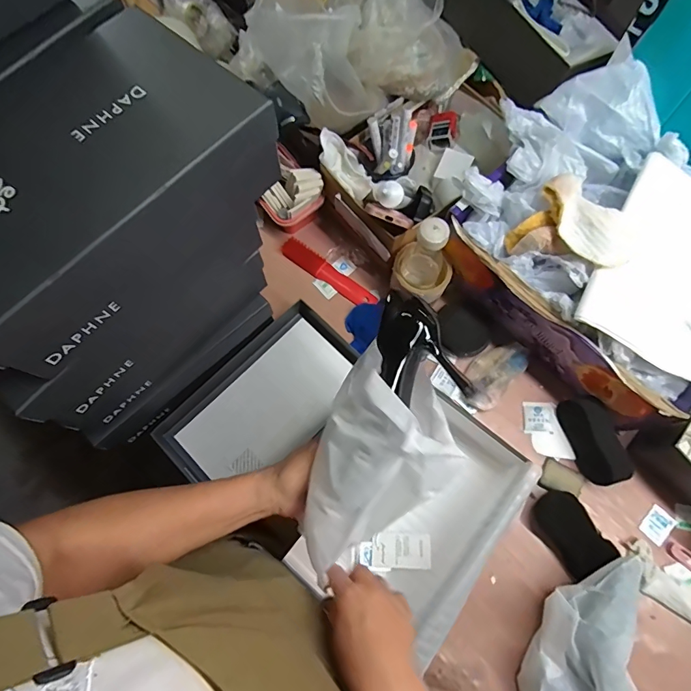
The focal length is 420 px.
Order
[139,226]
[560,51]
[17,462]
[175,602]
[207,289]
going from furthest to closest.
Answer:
1. [17,462]
2. [560,51]
3. [207,289]
4. [139,226]
5. [175,602]

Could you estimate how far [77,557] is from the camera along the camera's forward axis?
33.8 centimetres

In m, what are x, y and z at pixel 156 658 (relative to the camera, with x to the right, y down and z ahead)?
(-0.105, 0.174, 0.234)

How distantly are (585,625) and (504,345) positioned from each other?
37.8 cm

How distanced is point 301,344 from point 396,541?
33.3cm

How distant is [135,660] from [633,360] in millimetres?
596

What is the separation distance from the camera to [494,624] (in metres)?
0.56

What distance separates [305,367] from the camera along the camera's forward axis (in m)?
0.71

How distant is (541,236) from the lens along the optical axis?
0.55m

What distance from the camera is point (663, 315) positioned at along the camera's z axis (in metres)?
0.53

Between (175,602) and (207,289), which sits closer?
(175,602)

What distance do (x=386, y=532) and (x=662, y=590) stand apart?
1.224 feet

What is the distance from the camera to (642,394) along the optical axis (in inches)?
20.82

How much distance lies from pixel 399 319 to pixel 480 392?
0.30 m

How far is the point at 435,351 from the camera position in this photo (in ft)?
1.37

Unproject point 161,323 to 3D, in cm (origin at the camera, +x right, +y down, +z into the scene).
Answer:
(-20.1, -2.4, 46.1)

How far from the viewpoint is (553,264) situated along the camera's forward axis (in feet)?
1.88

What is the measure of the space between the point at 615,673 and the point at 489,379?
374mm

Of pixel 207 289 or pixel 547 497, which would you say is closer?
pixel 207 289

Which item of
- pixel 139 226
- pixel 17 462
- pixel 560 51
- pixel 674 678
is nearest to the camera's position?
pixel 139 226

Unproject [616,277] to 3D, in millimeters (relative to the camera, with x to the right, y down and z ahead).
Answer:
(332, -84, 517)

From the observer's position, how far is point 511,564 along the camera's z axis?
0.58m

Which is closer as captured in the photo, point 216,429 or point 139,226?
point 139,226
